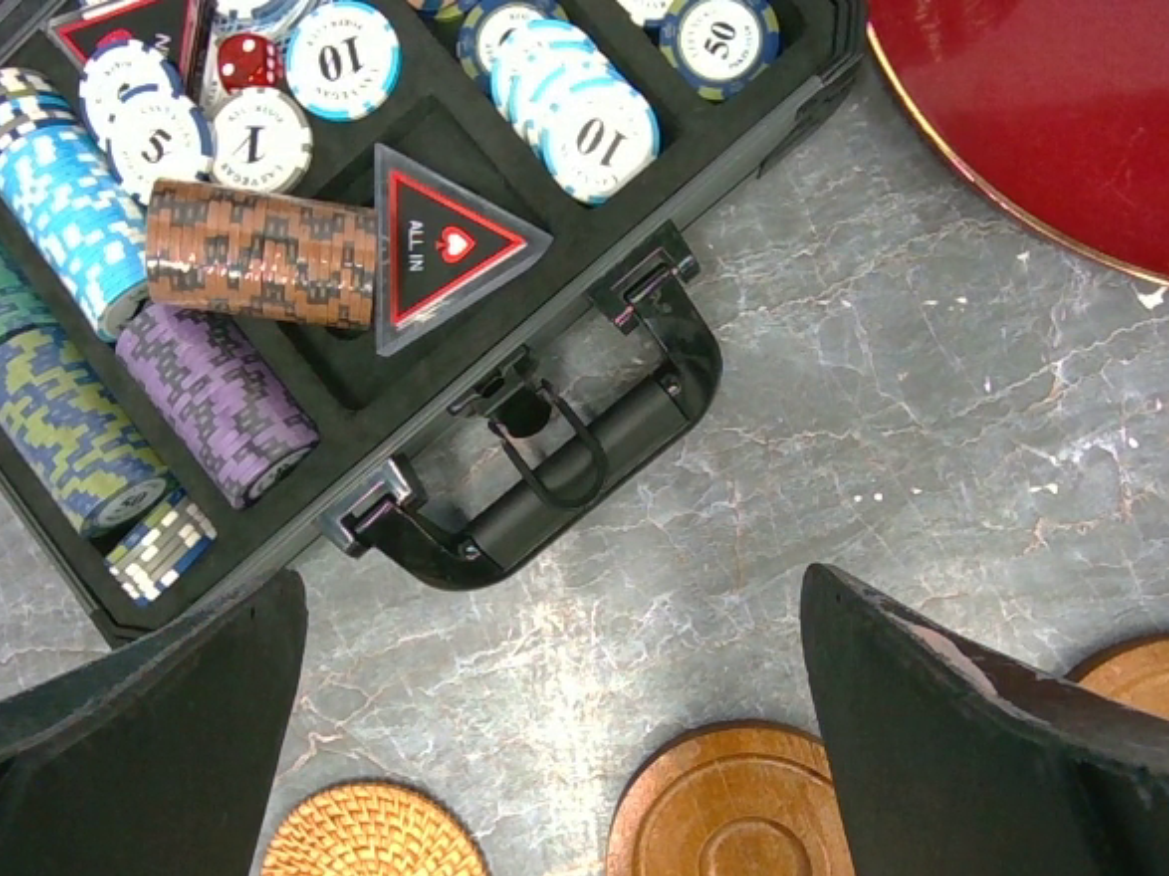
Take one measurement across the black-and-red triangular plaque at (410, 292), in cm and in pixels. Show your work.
Real size ~ 6.2 cm
Opposite edges: (378, 352), (466, 189)
Size in the image = sqrt((466 - 378)**2 + (352 - 189)**2) = 185 px
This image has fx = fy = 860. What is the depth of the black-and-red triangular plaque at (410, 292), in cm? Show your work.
Distance from the camera = focal length * real size / size in the image = 860 * 6.2 / 185 = 28.8 cm
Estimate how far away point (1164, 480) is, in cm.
30.3
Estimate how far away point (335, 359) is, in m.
0.301
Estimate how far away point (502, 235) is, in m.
0.285
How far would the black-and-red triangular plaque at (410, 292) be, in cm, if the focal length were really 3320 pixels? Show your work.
Distance from the camera = focal length * real size / size in the image = 3320 * 6.2 / 185 = 111.3 cm
